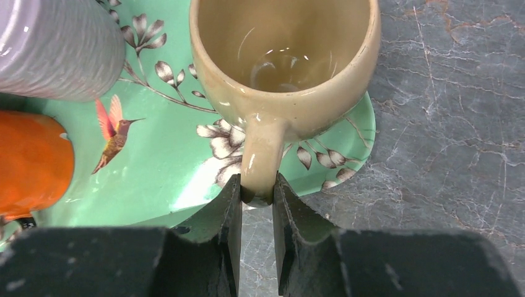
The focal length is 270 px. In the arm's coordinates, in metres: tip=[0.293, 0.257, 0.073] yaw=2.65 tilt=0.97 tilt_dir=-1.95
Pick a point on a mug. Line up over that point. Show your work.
Mug: at (285, 54)
Where the gripper would land: (258, 179)
Gap right in the picture ≈ 0.013 m
Gap up in the picture ≈ 0.081 m
Picture right, in the arm's axes = (cos(yaw), sin(yaw)) = (cos(2.65), sin(2.65)) = (-0.882, 0.472)
Picture up, in the arm's axes = (-sin(yaw), cos(yaw)) = (-0.472, -0.882)
Move = gap right * picture right + gap up * picture up = 0.013 * (-0.882, 0.472) + 0.081 * (-0.472, -0.882) = (-0.050, -0.065) m
Target = tip + move = (0.293, 0.257) + (-0.050, -0.065) = (0.243, 0.192) m
Length of the move = sqrt((-0.050)^2 + (-0.065)^2) = 0.082 m
Lined up before the move (within 0.02 m)? 0.082 >= 0.02, so no
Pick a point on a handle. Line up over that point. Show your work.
Handle: at (265, 129)
Where the gripper would land: (258, 179)
Gap right in the picture ≈ 0.008 m
Gap up in the picture ≈ 0.023 m
Picture right, in the arm's axes = (cos(yaw), sin(yaw)) = (cos(2.65), sin(2.65)) = (-0.882, 0.472)
Picture up, in the arm's axes = (-sin(yaw), cos(yaw)) = (-0.472, -0.882)
Move = gap right * picture right + gap up * picture up = 0.008 * (-0.882, 0.472) + 0.023 * (-0.472, -0.882) = (-0.018, -0.017) m
Target = tip + move = (0.293, 0.257) + (-0.018, -0.017) = (0.275, 0.240) m
Length of the move = sqrt((-0.018)^2 + (-0.017)^2) = 0.025 m
Lined up before the move (within 0.02 m)? 0.025 >= 0.02, so no
